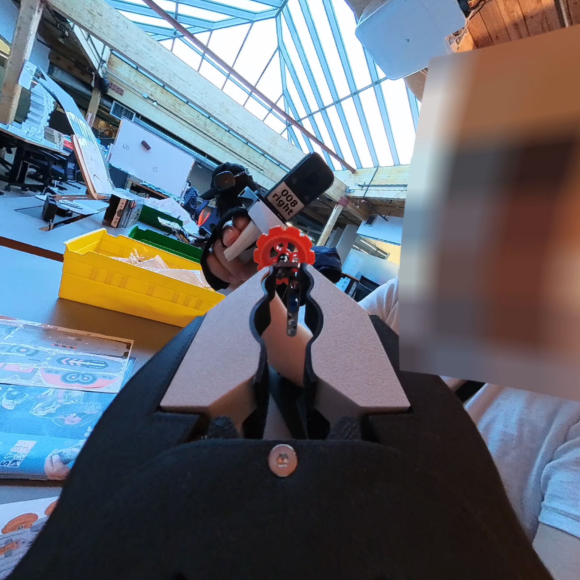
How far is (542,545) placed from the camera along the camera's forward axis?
0.220 metres

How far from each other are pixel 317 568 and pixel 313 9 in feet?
24.190

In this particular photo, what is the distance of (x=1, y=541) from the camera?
0.531 ft

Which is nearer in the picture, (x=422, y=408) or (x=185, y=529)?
(x=185, y=529)

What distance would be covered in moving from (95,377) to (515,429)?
1.686 feet

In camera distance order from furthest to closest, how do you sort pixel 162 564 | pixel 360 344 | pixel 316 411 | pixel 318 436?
pixel 316 411 > pixel 318 436 > pixel 360 344 > pixel 162 564

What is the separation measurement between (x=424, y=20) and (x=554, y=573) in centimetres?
244.6

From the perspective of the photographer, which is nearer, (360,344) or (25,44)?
(360,344)

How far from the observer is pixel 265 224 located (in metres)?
0.189

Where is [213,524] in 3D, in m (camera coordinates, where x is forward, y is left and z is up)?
(0.042, 0.013, -0.040)

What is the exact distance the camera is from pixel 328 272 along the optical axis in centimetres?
134.1

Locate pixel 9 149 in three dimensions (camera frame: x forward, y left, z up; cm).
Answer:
(391.6, 446.5, 224.0)

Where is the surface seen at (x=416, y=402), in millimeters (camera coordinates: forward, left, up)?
(64, -33, -30)

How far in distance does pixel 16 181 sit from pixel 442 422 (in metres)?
5.566

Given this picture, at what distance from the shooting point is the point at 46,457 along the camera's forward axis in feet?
0.691

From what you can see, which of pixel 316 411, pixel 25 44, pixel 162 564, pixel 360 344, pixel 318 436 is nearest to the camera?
pixel 162 564

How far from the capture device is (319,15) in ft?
15.956

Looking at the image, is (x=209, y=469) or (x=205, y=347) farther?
(x=205, y=347)

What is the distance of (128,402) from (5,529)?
22.5 centimetres

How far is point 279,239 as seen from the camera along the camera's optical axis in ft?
0.516

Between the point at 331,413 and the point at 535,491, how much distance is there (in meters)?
0.353

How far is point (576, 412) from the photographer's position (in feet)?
0.849

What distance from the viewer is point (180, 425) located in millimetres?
60
